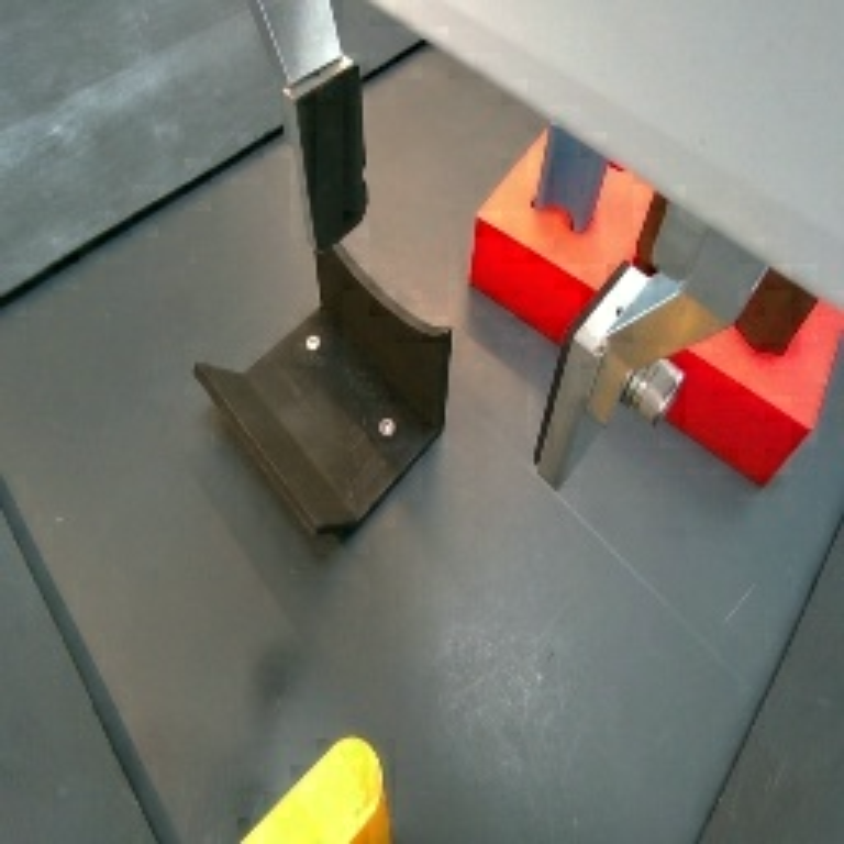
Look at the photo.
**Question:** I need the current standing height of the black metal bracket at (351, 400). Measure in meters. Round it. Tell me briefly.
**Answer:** I'd say 0.06m.

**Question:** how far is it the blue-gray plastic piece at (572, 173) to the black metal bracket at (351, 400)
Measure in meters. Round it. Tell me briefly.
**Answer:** 0.19m

